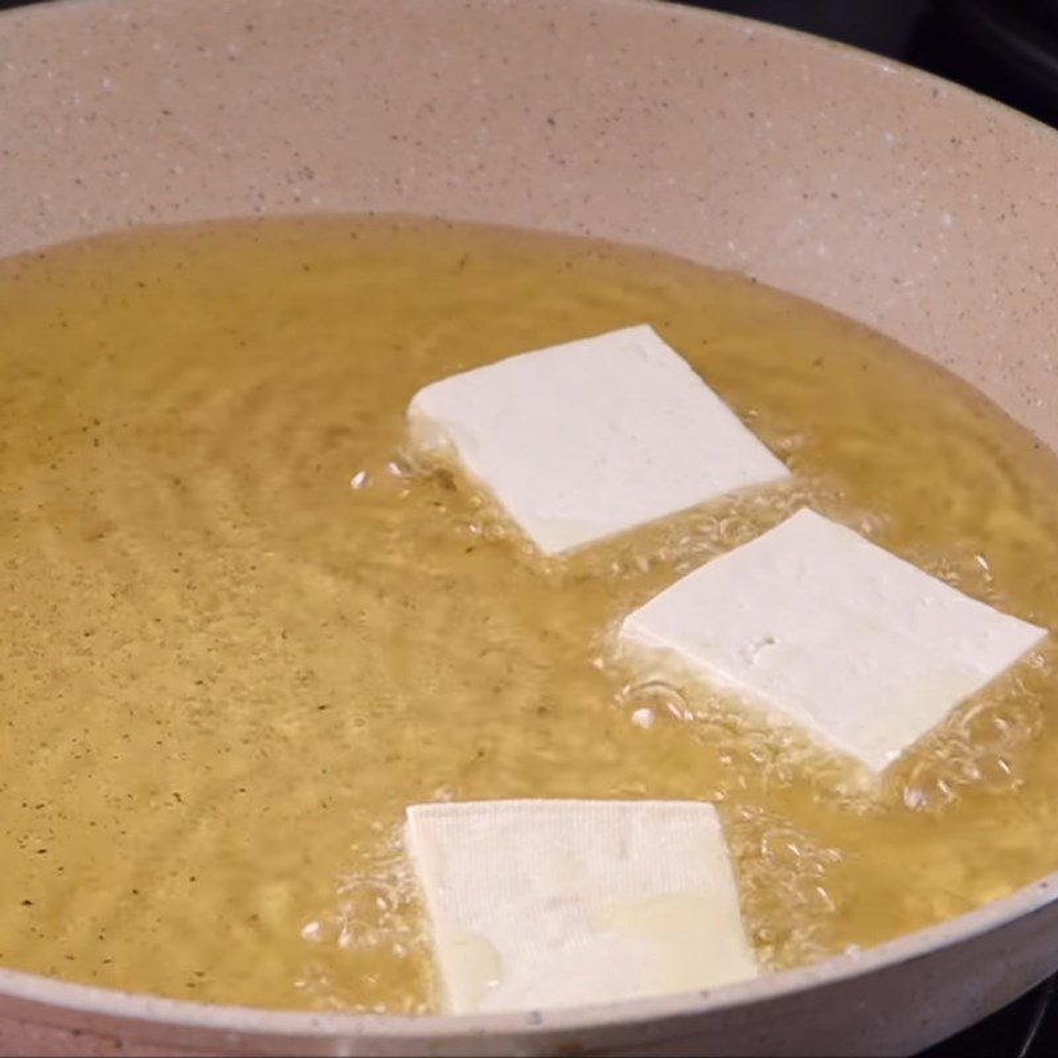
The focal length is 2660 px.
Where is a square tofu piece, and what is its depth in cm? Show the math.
Position in the image: (831, 636)
Edge pixels: (628, 616), (1005, 668)
Size in pixels = √((1005 − 628)² + (668 − 616)²) = 381 px
Actual size ≈ 6.9 cm
Distance = focal length × actual size ÷ size in pixels = 2660 × 6.9 ÷ 381 = 48.2 cm
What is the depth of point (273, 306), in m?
0.581
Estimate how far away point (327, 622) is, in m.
0.497
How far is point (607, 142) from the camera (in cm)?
60.4
